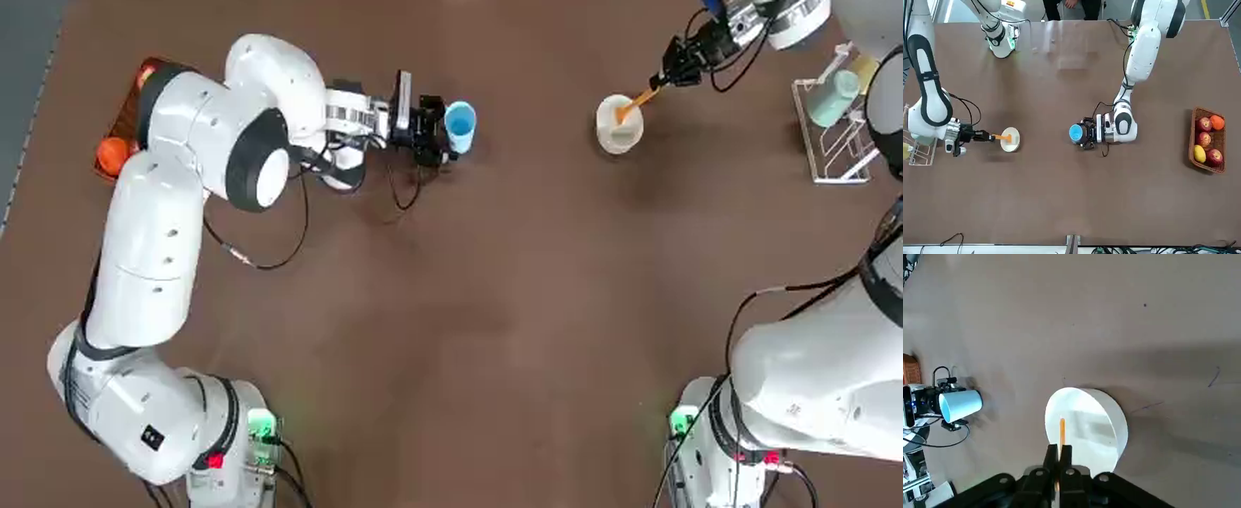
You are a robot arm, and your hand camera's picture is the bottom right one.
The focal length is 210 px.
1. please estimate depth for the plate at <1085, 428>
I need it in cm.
approx. 29.4 centimetres
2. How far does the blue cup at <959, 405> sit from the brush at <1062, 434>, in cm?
approx. 39.3 centimetres
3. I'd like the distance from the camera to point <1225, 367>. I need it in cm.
approx. 17.6 centimetres
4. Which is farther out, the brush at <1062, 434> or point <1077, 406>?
point <1077, 406>
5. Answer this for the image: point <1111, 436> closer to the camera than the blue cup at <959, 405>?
yep
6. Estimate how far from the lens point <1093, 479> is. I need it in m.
approx. 0.109 metres
